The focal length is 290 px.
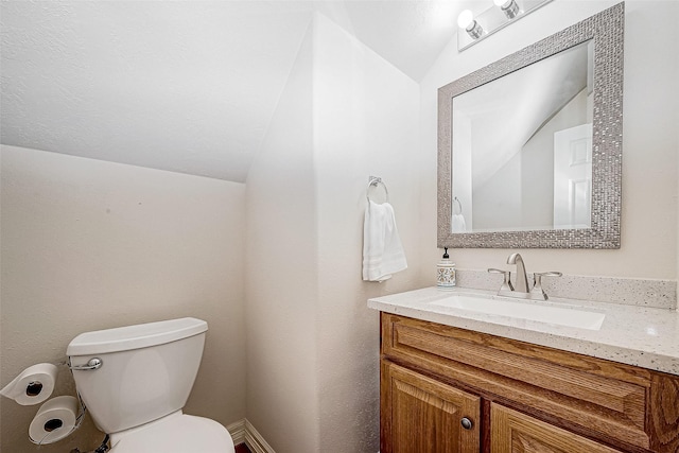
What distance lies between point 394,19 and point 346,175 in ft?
2.48

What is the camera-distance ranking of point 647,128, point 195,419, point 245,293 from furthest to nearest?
1. point 245,293
2. point 195,419
3. point 647,128

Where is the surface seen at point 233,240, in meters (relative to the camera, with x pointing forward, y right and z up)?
(1.69, -0.61, -0.08)

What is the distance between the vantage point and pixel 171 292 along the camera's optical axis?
4.85 ft

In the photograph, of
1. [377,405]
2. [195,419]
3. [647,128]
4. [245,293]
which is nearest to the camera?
[647,128]

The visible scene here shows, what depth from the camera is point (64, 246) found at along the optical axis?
1.22 metres

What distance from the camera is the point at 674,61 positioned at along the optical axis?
0.94 metres

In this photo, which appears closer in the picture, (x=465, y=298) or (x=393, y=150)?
(x=465, y=298)

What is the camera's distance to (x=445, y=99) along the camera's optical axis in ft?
4.93

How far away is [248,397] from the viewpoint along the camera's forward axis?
1681 millimetres

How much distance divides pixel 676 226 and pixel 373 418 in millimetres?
1341

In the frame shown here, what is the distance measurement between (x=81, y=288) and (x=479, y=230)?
1.78 metres

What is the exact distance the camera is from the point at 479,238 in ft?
4.45

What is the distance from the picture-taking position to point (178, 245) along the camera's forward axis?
1.51 metres

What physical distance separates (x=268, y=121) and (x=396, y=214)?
0.79m

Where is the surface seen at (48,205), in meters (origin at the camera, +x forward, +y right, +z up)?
(1.20, -1.19, 0.09)

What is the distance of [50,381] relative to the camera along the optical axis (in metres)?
1.01

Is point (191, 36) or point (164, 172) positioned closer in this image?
point (191, 36)

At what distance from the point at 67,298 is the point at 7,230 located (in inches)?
13.0

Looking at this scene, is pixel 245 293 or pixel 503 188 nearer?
pixel 503 188

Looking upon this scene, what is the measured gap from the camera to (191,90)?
4.07ft

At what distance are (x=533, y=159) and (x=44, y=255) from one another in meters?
2.04

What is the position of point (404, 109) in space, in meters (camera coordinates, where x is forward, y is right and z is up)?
(1.55, 0.35, 0.62)
